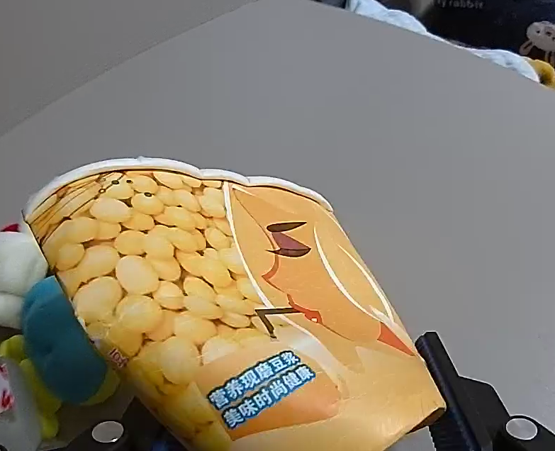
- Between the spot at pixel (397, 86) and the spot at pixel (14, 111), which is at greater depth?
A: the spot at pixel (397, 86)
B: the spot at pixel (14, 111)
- B
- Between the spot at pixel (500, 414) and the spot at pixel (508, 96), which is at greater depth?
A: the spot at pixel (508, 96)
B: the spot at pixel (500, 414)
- A
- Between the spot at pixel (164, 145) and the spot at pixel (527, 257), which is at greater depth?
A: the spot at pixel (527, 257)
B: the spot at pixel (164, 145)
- B
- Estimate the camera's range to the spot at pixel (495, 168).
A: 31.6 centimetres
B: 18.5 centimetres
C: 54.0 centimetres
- B
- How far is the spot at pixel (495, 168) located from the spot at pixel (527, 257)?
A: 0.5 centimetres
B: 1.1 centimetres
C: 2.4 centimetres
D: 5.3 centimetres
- D
